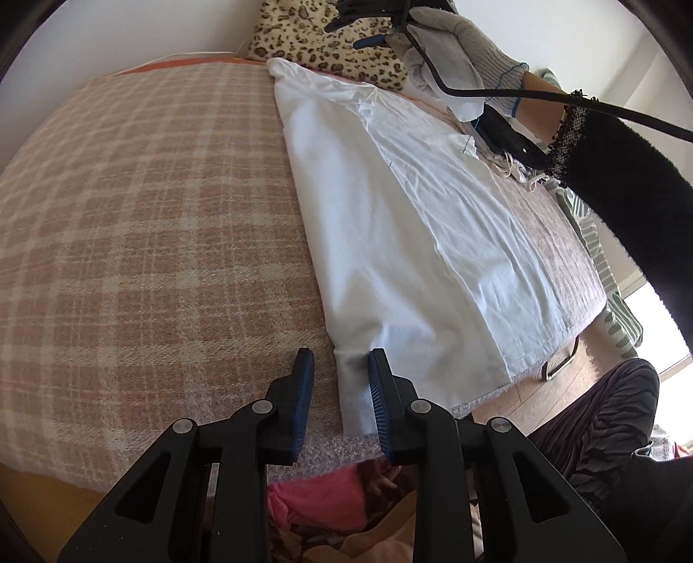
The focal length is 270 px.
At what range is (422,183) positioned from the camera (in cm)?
24.7

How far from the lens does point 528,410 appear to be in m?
0.625

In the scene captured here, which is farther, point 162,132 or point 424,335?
point 162,132

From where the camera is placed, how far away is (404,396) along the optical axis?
86 millimetres

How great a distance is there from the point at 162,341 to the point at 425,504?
121mm

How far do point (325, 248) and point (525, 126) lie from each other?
214 mm

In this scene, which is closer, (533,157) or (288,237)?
(288,237)

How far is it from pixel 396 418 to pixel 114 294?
14.3 centimetres

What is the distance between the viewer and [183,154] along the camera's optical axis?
165mm

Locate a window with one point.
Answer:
[658, 321]

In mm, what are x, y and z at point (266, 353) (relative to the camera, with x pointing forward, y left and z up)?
(119, 35, -31)

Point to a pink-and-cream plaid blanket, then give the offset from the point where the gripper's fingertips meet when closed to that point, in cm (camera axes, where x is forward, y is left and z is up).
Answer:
(143,225), offset (-0.5, 12.0, 7.2)

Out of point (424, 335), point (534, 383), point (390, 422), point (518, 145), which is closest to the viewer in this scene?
point (390, 422)

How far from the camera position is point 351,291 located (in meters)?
0.143

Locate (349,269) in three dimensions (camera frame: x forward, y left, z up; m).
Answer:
(0.151, -0.005, 0.010)

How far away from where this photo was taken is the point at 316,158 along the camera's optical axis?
19.5 centimetres

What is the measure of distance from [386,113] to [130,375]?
424mm

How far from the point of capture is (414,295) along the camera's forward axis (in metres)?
0.159

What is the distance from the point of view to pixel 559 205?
1.986 feet
